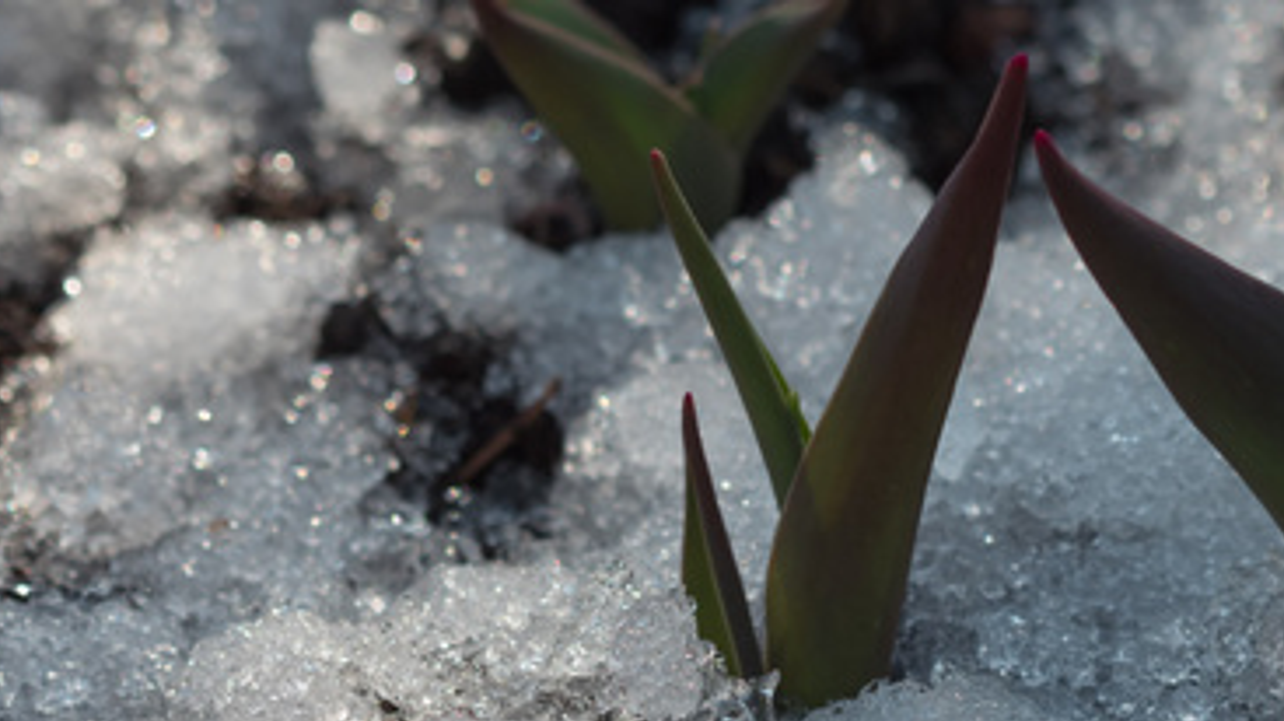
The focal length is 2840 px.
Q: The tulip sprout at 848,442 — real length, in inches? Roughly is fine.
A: Roughly 3 inches.
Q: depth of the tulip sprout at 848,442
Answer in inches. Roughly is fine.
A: 13 inches, roughly.
